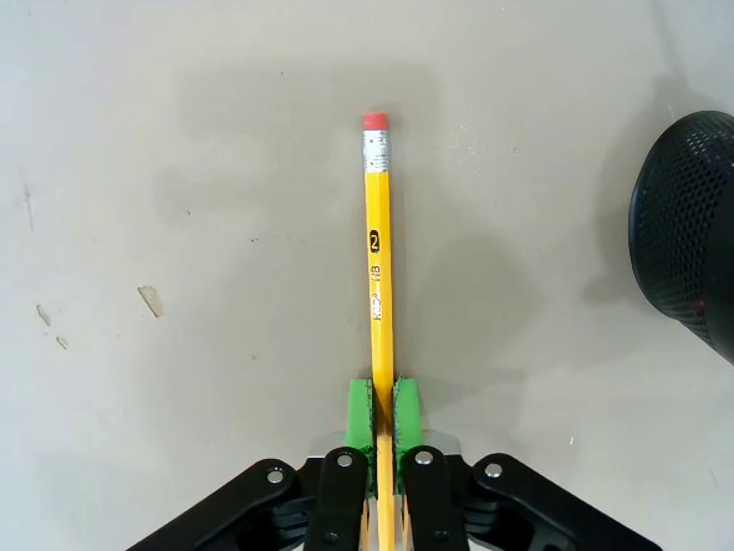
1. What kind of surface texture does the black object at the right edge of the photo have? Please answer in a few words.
A perforated, mesh-like texture
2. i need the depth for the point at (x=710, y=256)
Roughly 9.3cm.
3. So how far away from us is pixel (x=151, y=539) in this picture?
Roughly 7.4cm.
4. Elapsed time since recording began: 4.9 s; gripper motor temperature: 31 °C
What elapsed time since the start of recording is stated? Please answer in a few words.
4.9 s
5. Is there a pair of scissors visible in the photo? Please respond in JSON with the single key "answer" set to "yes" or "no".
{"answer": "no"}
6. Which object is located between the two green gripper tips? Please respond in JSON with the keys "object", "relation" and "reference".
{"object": "yellow pencil", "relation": "between", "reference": "green gripper tips"}
